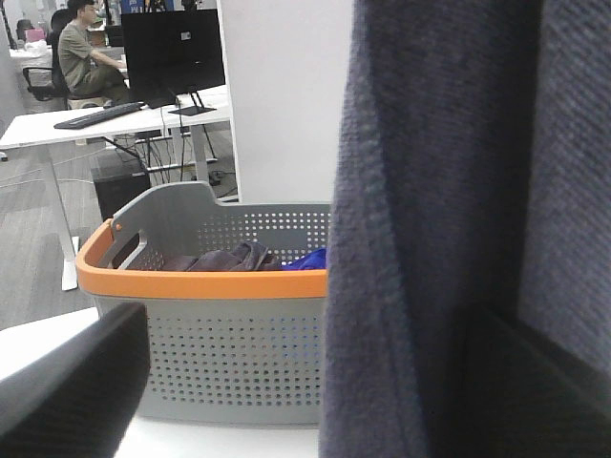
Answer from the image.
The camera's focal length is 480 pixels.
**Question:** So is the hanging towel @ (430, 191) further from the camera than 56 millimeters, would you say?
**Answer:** yes

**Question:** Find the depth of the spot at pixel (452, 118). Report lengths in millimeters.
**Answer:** roughly 93 millimeters

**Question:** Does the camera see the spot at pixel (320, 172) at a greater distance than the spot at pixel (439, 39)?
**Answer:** yes

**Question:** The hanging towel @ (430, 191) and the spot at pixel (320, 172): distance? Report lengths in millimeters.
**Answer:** roughly 670 millimeters

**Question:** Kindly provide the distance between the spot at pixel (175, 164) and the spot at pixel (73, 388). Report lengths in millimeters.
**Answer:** roughly 3282 millimeters

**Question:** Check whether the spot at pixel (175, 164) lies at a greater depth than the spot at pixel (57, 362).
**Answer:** yes

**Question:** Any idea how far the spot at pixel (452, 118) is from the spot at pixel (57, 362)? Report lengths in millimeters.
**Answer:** roughly 86 millimeters

